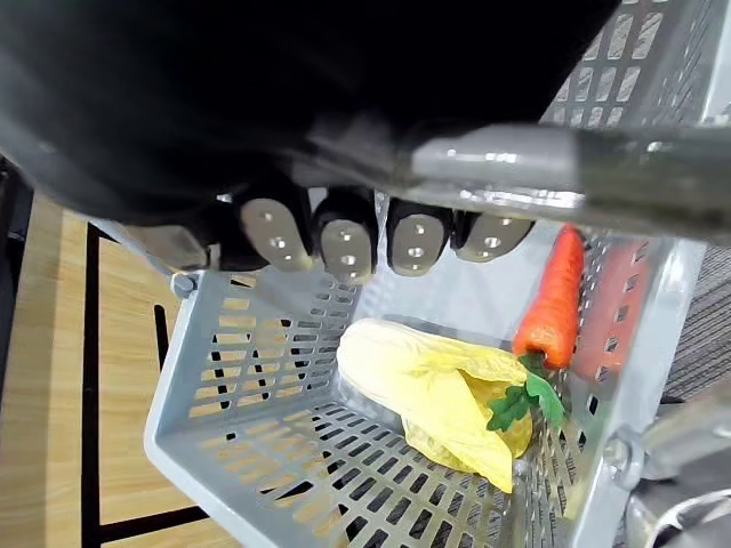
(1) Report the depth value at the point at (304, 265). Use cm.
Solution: 9.7 cm
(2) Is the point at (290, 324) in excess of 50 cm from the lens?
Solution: No
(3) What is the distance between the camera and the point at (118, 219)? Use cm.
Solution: 6.7 cm
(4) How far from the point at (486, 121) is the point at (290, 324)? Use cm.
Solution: 25.9 cm
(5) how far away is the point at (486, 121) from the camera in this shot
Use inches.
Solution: 2.1 in
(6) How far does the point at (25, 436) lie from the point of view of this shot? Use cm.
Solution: 30.7 cm
